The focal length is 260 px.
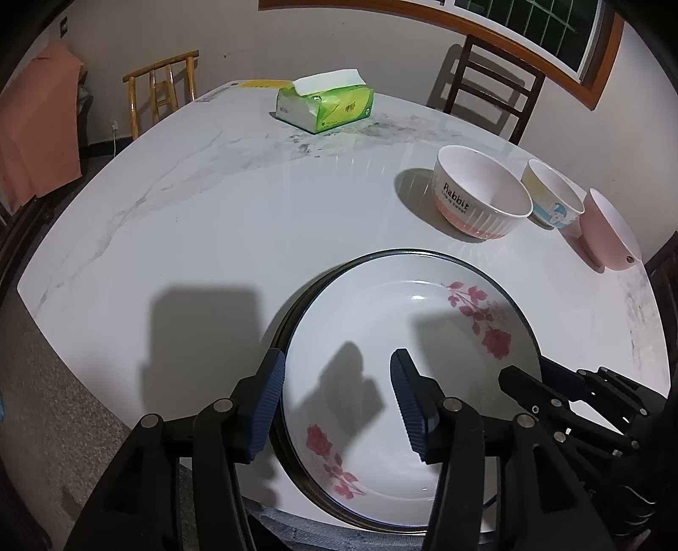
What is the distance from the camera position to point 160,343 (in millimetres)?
164

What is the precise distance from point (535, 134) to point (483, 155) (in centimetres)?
107.3

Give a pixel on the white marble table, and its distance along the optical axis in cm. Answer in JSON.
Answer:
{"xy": [212, 212], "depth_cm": 23.5}

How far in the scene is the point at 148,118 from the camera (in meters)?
0.996

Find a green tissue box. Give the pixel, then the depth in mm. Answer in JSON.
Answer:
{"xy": [324, 100], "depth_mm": 297}

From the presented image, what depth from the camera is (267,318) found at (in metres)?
0.185

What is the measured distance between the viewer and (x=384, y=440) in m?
0.139

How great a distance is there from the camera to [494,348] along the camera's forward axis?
163 millimetres

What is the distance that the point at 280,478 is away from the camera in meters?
0.130

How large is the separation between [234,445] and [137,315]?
17.6 centimetres

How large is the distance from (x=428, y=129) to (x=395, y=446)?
48.5cm

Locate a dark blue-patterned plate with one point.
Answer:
(297, 305)

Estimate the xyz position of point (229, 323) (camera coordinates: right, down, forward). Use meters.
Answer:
(-0.080, 0.026, 0.180)

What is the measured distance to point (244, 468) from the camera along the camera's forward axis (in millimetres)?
129

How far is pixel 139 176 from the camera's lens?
266 mm

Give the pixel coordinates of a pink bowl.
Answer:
[606,233]

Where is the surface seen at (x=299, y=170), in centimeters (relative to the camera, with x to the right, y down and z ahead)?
(-4.5, -13.7, 27.9)

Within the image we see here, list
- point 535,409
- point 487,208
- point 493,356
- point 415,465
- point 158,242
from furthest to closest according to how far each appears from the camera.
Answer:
1. point 158,242
2. point 487,208
3. point 493,356
4. point 415,465
5. point 535,409

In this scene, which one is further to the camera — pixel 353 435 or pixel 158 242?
pixel 158 242

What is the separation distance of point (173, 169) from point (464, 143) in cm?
48.3

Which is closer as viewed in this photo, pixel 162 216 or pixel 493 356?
pixel 493 356
